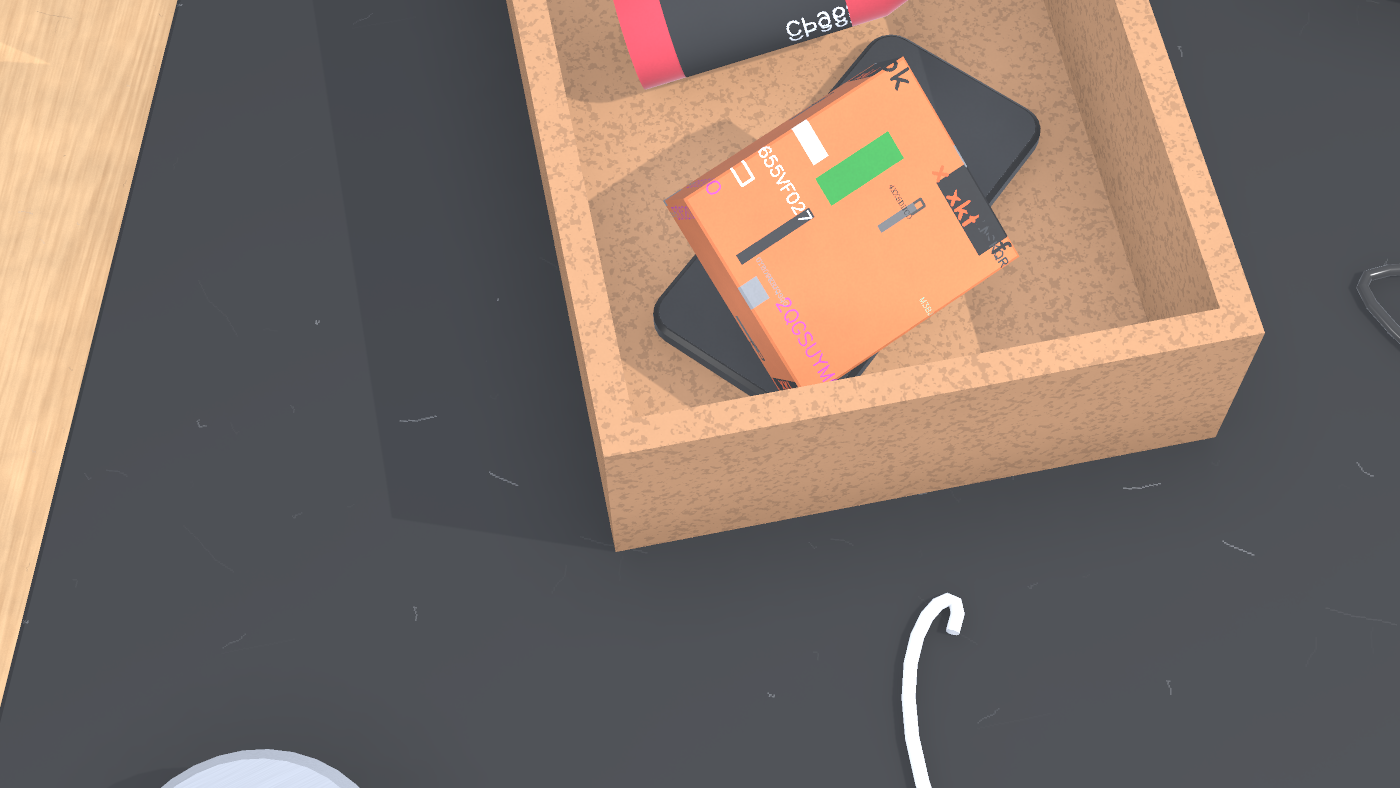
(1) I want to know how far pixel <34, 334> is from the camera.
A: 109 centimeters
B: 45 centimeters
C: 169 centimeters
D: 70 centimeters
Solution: C
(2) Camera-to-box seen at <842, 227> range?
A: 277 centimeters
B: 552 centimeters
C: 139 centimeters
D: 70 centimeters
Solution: D
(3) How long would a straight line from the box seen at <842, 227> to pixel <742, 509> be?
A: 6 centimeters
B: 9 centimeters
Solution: B
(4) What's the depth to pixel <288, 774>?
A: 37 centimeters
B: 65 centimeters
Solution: B
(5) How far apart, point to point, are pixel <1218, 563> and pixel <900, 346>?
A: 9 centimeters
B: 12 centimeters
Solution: B
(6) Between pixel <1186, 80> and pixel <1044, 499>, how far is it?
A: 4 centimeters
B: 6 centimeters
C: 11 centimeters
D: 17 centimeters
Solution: D
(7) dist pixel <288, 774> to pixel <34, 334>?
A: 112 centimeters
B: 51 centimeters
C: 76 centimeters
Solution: A
